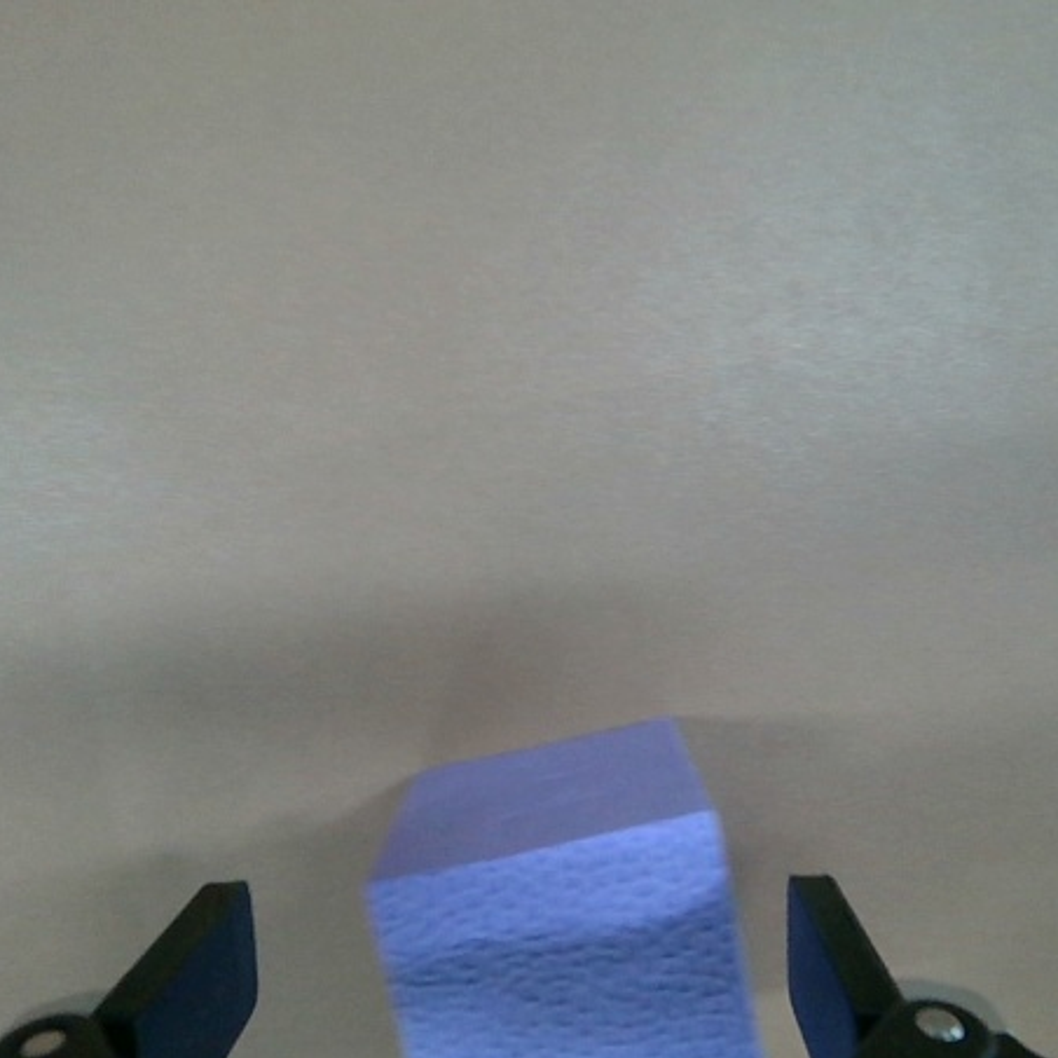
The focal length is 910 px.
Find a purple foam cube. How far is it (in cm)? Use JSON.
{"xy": [553, 888], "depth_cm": 14.8}
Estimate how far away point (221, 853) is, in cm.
20.8
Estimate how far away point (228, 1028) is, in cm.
13.8
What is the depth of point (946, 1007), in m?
0.10
